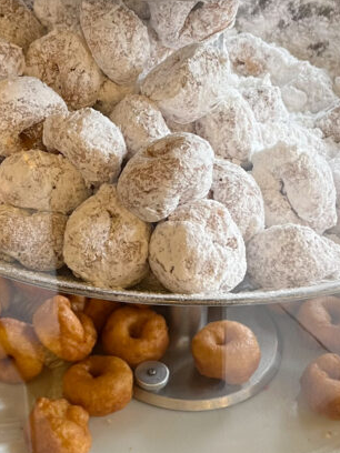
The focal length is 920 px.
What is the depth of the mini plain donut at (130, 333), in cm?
72.7
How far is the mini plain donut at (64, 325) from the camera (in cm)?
66.2
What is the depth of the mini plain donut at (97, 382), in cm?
64.7
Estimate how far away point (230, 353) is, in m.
0.677
